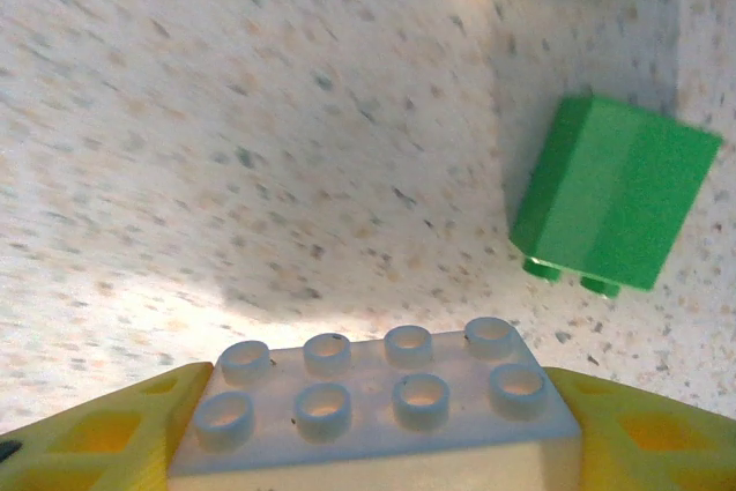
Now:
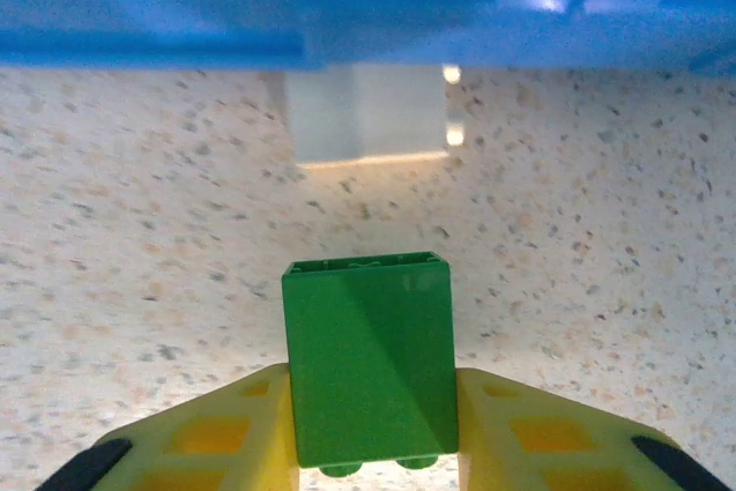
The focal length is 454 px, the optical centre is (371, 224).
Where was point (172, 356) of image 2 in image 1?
[251, 163]
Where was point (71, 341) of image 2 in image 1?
[136, 119]
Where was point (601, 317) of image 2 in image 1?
[718, 227]
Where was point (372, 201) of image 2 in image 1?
[523, 35]
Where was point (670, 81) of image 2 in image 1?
out of view
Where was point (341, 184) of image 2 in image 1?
[494, 4]
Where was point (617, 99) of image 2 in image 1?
out of view
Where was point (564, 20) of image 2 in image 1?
out of view
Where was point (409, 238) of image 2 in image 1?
[551, 90]
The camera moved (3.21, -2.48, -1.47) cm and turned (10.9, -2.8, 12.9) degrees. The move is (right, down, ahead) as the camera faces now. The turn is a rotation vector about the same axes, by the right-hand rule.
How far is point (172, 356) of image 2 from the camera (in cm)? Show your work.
Same point in image 1: (251, 163)
Lens distortion: small
With the camera's turn undone = (251, 163) rotated by (-10.9, 2.8, -12.9) degrees = (274, 275)
Disparity in x = 274 − 172 = 102 px
Pixels from centre = 274 − 371 = -97 px
Depth = (focal length × move right − pixels from centre × move ahead) ÷ disparity = (454 × 3.21 − (-97) × (-1.47)) ÷ 102 = (1457.34 − 142.59) ÷ 102 = 1314.75 ÷ 102 = 12.9 cm
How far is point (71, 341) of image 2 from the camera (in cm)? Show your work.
Same point in image 1: (136, 119)
Lens distortion: small
With the camera's turn undone = (136, 119) rotated by (-10.9, 2.8, -12.9) degrees = (159, 258)
Disparity in x = 159 − 71 = 88 px
Pixels from centre = 159 − 371 = -212 px
Depth = (focal length × move right − pixels from centre × move ahead) ÷ disparity = (454 × 3.21 − (-212) × (-1.47)) ÷ 88 = (1457.34 − 311.64) ÷ 88 = 1145.7 ÷ 88 = 13.0 cm
